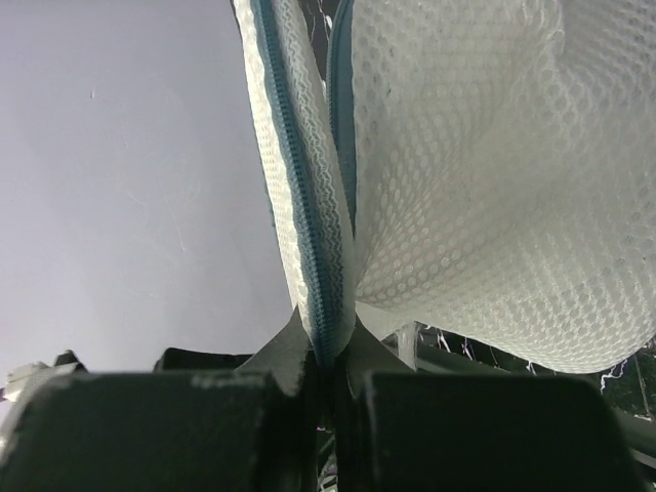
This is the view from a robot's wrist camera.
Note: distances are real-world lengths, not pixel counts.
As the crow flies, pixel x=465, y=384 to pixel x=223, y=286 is 753mm.
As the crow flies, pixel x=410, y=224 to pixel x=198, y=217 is 646mm.
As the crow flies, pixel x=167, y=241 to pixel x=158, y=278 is 68mm.
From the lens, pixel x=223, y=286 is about 753mm away.
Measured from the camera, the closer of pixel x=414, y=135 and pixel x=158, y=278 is pixel x=414, y=135.
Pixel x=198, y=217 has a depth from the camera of 739mm.
